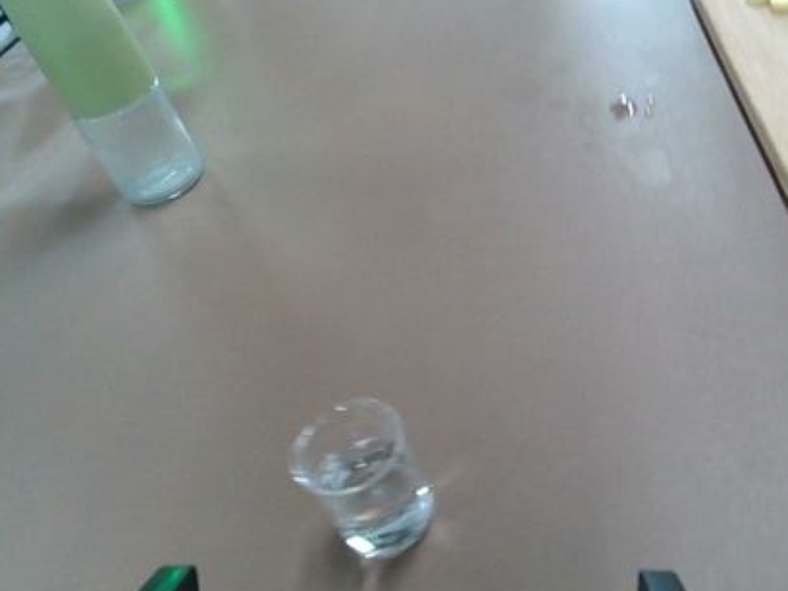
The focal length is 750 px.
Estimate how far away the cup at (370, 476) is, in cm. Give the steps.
Actual span ~ 4.6 cm
Edge pixels: (326, 511), (409, 447)
Span in pixels = sqrt((409 - 326)**2 + (511 - 447)**2) = 105 px
Depth = focal length * actual span / span in pixels = 750 * 4.6 / 105 = 32.9 cm
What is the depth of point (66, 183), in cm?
66.1
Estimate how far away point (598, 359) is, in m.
0.39
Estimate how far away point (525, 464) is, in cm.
35.7
